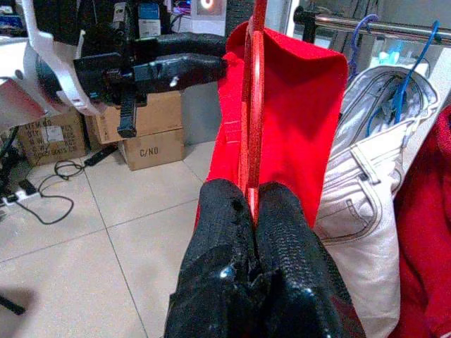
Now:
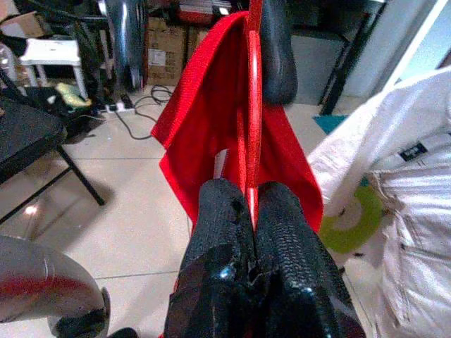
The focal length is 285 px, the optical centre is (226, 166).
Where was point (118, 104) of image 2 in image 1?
[18, 193]
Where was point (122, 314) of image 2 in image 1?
out of view
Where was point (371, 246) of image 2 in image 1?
hidden
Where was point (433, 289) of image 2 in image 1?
[348, 268]
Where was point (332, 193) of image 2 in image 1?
hidden
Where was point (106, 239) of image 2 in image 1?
out of view
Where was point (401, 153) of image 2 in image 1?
hidden
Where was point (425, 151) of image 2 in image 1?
hidden
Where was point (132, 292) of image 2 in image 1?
out of view
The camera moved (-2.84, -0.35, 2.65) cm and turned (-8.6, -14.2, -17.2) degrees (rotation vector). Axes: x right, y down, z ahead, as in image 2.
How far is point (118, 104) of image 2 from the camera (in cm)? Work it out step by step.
In image 1: (18, 193)
Lens distortion: small
With the camera's turn undone = (18, 193) rotated by (8.6, 14.2, 17.2) degrees = (116, 104)
Shift in x = 116 - 118 = -2 px, too small to triangulate
Depth ≈ 165.2 cm
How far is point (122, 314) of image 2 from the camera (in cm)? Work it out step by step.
In image 1: out of view, so can't triangulate
Depth ≈ 83.9 cm
